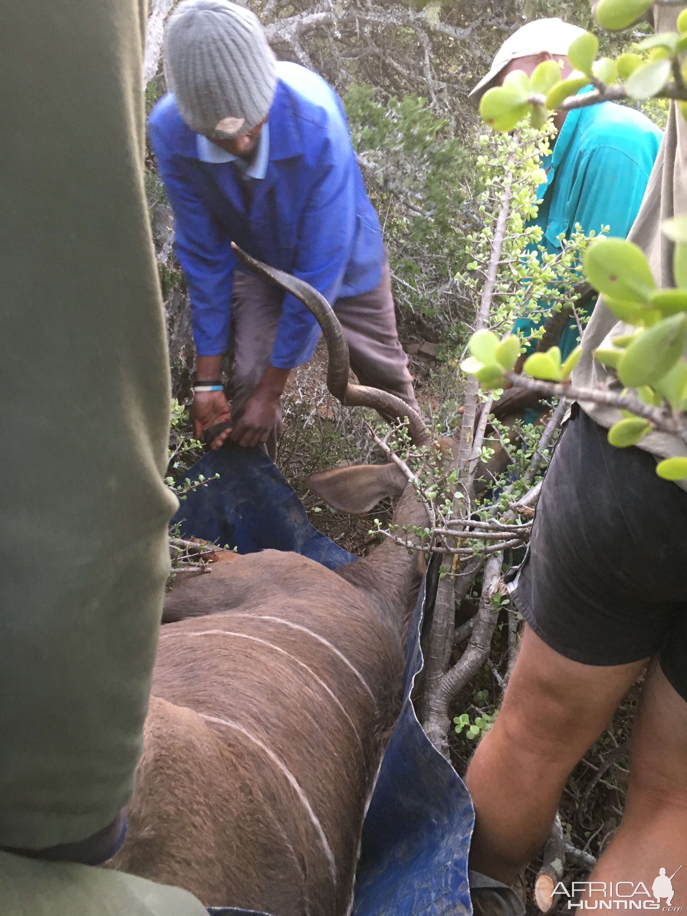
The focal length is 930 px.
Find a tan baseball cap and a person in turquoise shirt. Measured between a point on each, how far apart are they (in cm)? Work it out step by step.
Tan baseball cap: pixel (528, 46), depth ≈ 197.0 cm
Person in turquoise shirt: pixel (581, 157), depth ≈ 202.1 cm
Difference in the image plane ≈ 25.0 cm
Depth difference = 202.1 − 197.0 = 5.1 cm
Distance = √(difference in the image plane² + depth difference²) = √(25.0² + 5.1²) = 25.5 cm
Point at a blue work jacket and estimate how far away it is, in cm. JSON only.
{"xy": [277, 213], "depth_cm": 212.6}
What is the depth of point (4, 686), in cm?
92.0
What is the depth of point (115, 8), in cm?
88.1
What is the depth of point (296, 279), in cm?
215.8
